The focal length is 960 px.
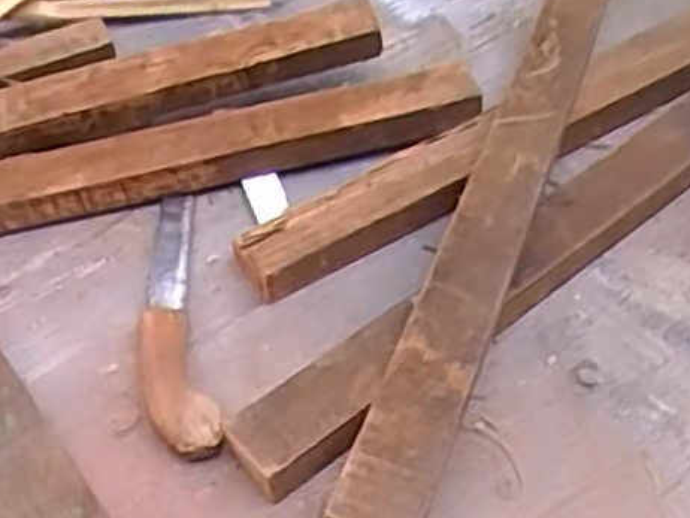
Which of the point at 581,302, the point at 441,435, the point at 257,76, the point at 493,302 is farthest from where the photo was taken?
the point at 257,76

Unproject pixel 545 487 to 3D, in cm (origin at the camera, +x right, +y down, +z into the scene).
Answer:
(14.0, 15.9, 68.1)

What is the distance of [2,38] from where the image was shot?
3.298 feet

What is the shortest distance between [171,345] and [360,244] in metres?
0.183

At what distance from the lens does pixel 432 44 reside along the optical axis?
101.2 centimetres

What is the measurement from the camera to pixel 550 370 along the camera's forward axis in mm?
738

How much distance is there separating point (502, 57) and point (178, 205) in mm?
380

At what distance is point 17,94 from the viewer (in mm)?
869

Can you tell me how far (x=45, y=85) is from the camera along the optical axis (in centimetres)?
88.0

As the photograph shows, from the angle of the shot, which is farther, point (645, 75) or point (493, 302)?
point (645, 75)

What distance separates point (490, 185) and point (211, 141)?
10.00 inches

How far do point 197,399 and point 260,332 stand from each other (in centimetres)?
9.0

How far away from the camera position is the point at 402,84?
0.881 meters

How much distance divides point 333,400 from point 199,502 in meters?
0.119

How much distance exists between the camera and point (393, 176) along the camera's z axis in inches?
32.81

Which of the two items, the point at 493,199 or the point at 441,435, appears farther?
the point at 493,199

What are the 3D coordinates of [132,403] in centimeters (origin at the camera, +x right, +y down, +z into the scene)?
(-16.1, 10.9, 72.4)

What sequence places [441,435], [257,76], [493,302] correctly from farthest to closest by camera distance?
[257,76] > [493,302] > [441,435]

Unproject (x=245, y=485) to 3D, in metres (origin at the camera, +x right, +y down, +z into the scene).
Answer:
(-0.071, 0.162, 0.692)

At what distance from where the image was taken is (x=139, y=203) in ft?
2.818

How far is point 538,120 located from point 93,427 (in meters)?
0.443

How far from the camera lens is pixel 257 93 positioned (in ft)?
3.003

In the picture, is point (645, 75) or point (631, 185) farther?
point (645, 75)
